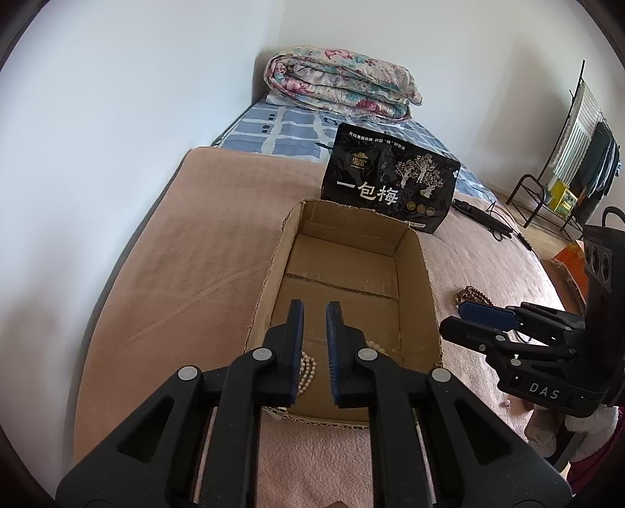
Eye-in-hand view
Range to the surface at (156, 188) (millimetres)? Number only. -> 350
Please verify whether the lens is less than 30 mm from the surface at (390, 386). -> Nope.
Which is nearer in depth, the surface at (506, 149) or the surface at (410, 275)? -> surface at (410, 275)
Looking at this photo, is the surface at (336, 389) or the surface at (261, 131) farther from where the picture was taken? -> surface at (261, 131)
